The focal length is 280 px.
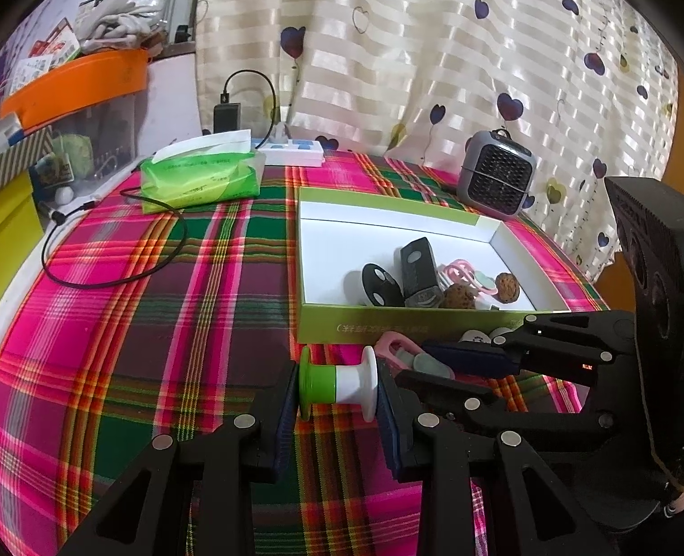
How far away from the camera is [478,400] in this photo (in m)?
0.100

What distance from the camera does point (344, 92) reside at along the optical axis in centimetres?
40.8

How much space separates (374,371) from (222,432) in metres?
0.061

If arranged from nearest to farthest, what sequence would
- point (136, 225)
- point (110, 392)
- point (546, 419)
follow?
point (546, 419)
point (110, 392)
point (136, 225)

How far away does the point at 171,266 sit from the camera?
191mm

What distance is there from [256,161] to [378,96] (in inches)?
11.68

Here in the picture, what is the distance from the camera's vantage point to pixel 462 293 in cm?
18.3

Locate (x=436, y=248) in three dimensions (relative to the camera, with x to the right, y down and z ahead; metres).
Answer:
(0.098, -0.032, 0.276)

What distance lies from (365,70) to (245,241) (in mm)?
389

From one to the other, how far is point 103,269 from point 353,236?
0.234m

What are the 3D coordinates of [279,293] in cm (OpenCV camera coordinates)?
(-4.4, 1.1, 19.1)

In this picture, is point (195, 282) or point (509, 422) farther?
point (195, 282)

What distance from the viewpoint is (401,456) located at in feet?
0.213

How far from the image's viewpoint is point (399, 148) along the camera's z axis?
509mm

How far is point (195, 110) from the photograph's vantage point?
391mm

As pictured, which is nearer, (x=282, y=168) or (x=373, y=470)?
(x=373, y=470)

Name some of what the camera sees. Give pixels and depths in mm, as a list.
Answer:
- power strip (294, 151): 380 mm
- green tissue pack (199, 180): 251 mm
- green box (406, 327): 162 mm
- small grey heater (497, 178): 364 mm

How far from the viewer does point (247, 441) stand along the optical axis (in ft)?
0.219
